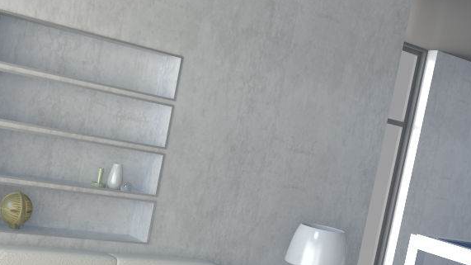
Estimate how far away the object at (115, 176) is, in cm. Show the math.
Edges: (119, 163), (112, 189)
Actual size ≈ 13.9 cm
Apparent size = √((119 − 112)² + (189 − 163)²) = 27 px
Focal length ≈ 730 px
Distance = focal length × actual size ÷ apparent size = 730 × 13.9 ÷ 27 = 375.8 cm
